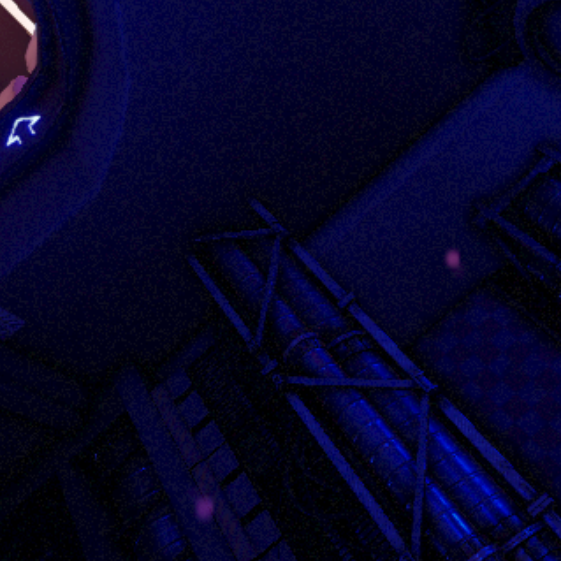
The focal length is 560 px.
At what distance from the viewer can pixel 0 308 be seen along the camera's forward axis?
1227 centimetres

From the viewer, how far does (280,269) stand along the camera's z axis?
43.5 ft

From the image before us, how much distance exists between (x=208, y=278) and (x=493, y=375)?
23.6 ft

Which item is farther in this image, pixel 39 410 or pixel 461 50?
pixel 461 50

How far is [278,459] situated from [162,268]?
5.24 m

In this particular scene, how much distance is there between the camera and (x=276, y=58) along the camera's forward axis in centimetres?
1217

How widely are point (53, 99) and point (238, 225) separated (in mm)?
5102

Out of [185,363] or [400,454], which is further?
[185,363]

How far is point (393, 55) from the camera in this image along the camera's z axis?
13390mm

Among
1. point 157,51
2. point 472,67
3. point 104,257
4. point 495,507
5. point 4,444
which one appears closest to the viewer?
point 495,507

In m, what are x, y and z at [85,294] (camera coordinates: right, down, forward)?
(-4.18, 0.44, 13.00)

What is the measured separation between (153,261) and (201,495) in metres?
5.33

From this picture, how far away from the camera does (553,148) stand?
14264mm

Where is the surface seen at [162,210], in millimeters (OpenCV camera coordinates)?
(-2424, -1368, 12779)

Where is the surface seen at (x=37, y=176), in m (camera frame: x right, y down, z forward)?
(-5.12, -2.07, 13.35)

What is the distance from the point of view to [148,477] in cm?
1284

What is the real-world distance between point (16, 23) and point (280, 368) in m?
44.1

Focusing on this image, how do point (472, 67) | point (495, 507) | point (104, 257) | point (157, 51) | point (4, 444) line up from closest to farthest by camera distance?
point (495, 507) < point (157, 51) < point (104, 257) < point (4, 444) < point (472, 67)

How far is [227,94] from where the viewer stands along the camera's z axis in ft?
39.7

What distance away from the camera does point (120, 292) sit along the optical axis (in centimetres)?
1340

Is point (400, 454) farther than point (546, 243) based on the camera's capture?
No

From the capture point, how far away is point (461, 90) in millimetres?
14903

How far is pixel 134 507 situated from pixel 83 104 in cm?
874
